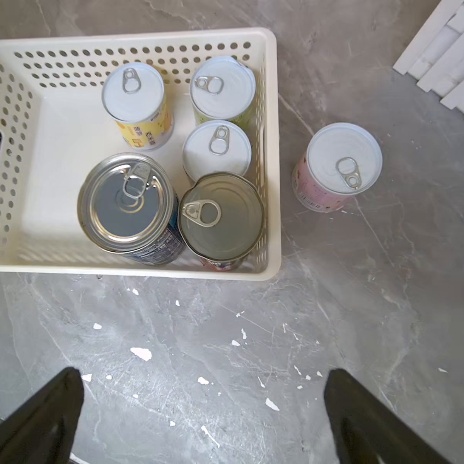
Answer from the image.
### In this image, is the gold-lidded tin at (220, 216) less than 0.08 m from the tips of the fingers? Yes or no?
no

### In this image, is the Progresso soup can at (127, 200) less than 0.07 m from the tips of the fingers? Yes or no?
no

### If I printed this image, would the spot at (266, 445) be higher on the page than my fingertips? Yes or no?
no

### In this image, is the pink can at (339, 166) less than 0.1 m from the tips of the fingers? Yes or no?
no

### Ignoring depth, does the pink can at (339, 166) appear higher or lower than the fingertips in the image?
higher

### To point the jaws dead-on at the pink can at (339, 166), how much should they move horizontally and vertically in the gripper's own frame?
0.146 m to the right, then 0.025 m up

